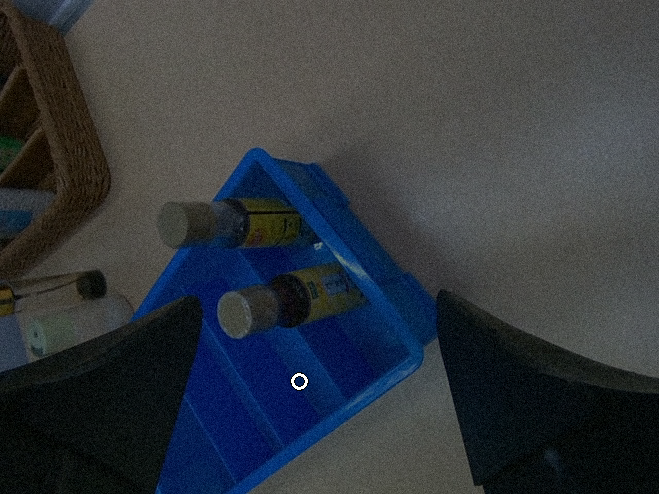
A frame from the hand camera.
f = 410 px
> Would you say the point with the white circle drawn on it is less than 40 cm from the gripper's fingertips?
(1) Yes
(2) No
1
